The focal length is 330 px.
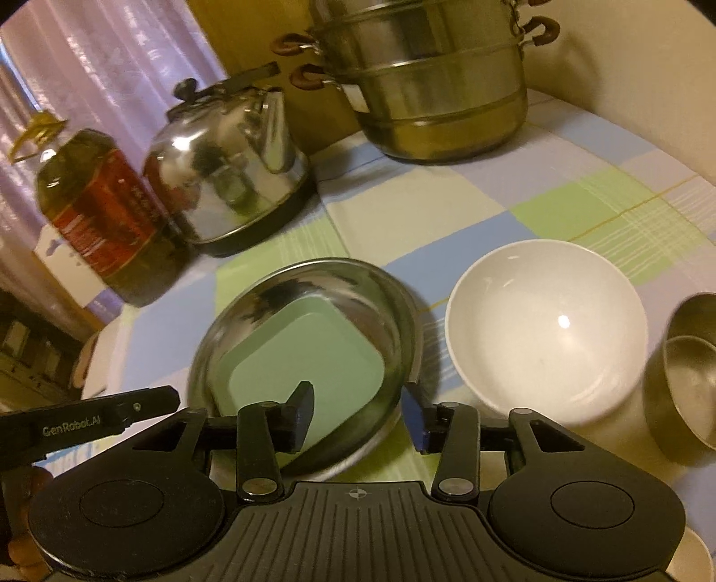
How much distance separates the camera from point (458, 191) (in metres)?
0.341

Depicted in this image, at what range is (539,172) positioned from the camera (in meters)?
0.312

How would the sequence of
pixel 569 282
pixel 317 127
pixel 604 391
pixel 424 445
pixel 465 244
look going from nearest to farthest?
pixel 424 445 → pixel 604 391 → pixel 569 282 → pixel 465 244 → pixel 317 127

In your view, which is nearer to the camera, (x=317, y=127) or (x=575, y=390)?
(x=575, y=390)

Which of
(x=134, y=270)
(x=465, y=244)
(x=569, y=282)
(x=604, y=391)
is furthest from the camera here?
(x=134, y=270)

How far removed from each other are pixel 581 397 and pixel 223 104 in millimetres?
445

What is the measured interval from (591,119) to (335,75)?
0.372 meters

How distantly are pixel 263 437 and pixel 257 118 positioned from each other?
0.375 m

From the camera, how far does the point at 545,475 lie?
2.16 inches

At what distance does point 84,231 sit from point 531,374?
516 mm

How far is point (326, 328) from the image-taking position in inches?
11.22

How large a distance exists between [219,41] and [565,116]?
1.770ft

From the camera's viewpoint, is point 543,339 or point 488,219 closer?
point 543,339

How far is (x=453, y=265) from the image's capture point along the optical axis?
28.3cm

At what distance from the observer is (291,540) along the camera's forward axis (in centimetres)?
4.3

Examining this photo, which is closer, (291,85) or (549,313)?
(549,313)

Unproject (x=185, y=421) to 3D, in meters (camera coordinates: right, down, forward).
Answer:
(-0.047, 0.031, 0.081)

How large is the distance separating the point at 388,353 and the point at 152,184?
14.51 inches

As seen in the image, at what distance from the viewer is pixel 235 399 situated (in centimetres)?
26.7

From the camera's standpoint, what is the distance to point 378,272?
27.3cm

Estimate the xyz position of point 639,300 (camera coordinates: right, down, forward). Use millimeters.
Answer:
(162, -4, 137)

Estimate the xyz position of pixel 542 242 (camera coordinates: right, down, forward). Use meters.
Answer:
(0.120, -0.042, 0.185)

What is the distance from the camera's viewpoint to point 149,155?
13.77 inches
